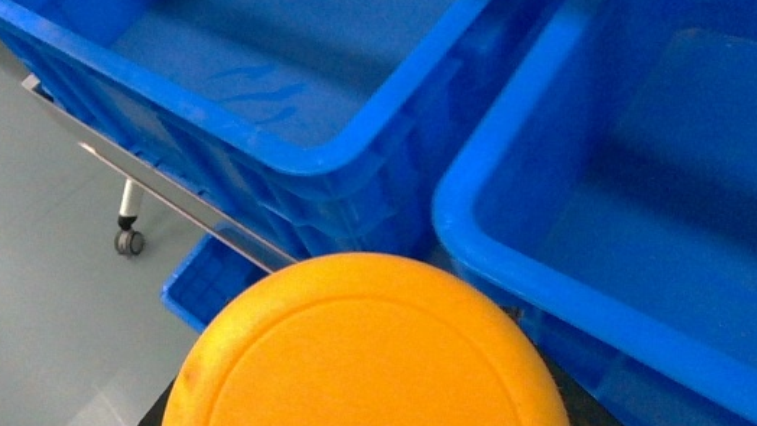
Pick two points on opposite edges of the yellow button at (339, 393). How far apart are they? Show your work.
Actual span ≈ 4.3 cm
Edges: (171, 393), (558, 393)
Span in pixels = 558 - 171 = 387 px
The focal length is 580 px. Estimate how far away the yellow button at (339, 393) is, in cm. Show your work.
Distance from the camera = focal length * actual span / span in pixels = 580 * 4.3 / 387 = 6.4 cm
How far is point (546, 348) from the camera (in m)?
0.24
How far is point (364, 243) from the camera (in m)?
0.32
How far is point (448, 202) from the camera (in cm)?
22.2
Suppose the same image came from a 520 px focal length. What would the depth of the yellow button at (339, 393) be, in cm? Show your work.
Distance from the camera = focal length * actual span / span in pixels = 520 * 4.3 / 387 = 5.8 cm
